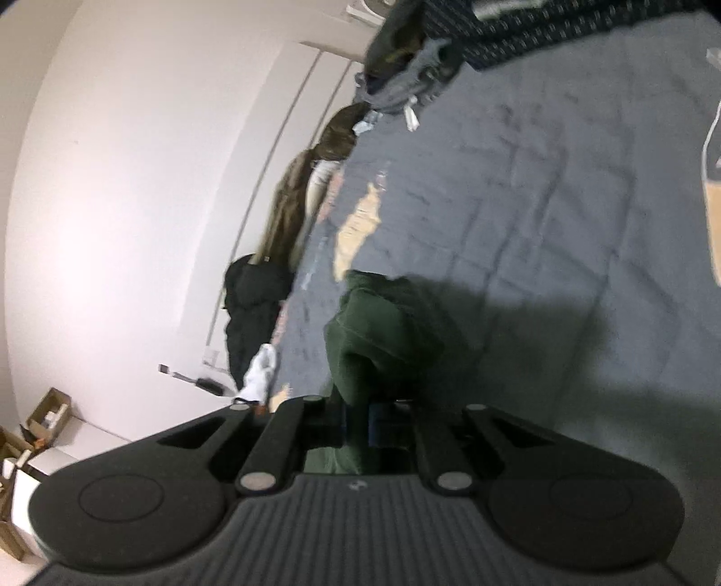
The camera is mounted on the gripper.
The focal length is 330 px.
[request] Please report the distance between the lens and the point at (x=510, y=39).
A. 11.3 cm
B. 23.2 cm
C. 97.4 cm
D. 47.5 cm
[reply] B
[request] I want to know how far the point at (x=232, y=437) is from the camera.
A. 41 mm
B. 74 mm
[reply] B
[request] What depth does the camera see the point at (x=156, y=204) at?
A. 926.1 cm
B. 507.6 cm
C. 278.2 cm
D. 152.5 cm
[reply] D
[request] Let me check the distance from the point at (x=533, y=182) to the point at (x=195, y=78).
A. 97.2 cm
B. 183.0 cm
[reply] B
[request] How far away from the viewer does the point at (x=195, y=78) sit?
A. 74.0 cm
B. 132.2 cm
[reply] B
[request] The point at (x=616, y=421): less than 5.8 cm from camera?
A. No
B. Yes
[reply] A
